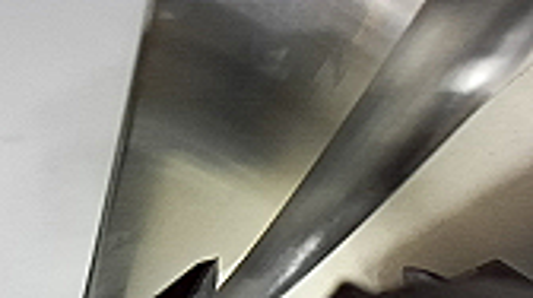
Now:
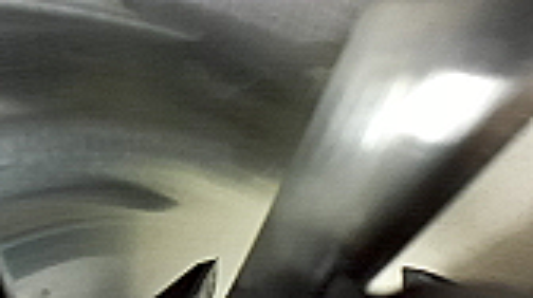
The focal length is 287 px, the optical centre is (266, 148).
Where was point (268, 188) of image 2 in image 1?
[279, 169]
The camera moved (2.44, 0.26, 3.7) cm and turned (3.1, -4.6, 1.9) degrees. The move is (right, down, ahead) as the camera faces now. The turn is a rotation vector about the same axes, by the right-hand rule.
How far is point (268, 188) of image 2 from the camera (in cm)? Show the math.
Match in image 1: (279, 169)
Lens distortion: small
Corrected for the turn = (279, 169) rotated by (-3.1, 4.6, -1.9) degrees = (303, 184)
Shift in x = 303 - 268 = 35 px
Pixels from centre = 303 - 266 = 37 px
Depth = (focal length * move right - pixels from centre * move ahead) / shift = (287 * 2.44 - 37 * 3.7) / 35 = (700.28 - 136.9) / 35 = 563.38 / 35 = 16.1 cm
